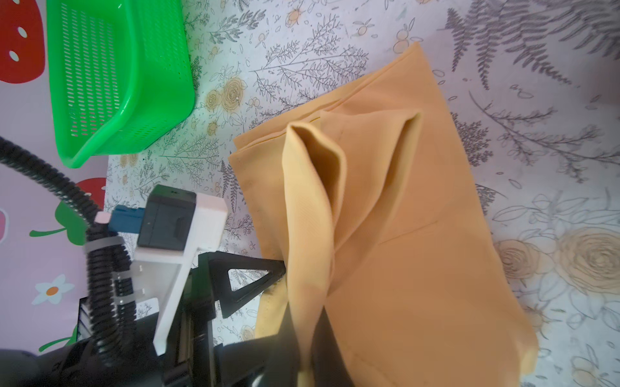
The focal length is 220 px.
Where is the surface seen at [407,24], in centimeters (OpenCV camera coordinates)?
(9.1, -13.7, 19.4)

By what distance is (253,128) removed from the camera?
0.889ft

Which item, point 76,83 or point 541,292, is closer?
point 541,292

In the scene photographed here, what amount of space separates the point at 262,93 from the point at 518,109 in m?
0.24

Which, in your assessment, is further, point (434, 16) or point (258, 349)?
point (434, 16)

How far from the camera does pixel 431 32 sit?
7.27 inches

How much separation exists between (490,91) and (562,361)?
0.18 meters

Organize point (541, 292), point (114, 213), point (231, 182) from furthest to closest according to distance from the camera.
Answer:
point (231, 182) → point (541, 292) → point (114, 213)

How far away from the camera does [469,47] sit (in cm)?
17.1

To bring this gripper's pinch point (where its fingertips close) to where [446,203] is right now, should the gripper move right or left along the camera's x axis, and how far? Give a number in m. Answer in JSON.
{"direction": "right", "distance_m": 0.112}

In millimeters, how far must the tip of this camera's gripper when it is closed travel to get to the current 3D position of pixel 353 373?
166

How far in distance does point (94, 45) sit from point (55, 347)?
649mm

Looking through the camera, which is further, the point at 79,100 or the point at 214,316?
the point at 79,100

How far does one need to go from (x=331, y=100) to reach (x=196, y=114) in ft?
0.74

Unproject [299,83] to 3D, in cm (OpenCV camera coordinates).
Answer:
(-0.8, -11.2, 24.8)

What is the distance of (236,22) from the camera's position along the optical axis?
297 millimetres

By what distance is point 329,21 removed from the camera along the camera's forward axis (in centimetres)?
23.1

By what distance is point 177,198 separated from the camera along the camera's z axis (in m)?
0.13

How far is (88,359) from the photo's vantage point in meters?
0.13

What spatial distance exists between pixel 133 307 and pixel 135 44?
0.25 m

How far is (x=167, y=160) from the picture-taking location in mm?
371

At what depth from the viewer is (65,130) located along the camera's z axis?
35.6 cm

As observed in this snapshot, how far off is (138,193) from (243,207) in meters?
0.28

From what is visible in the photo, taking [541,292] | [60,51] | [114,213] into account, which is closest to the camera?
[114,213]

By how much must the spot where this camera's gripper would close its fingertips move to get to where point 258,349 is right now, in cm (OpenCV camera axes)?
(-2.7, 4.0, 3.7)

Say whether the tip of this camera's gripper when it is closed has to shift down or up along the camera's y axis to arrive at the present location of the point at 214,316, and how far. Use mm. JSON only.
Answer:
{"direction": "down", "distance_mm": 42}

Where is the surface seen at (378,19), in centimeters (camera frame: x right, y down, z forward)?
(6.9, -15.0, 20.6)
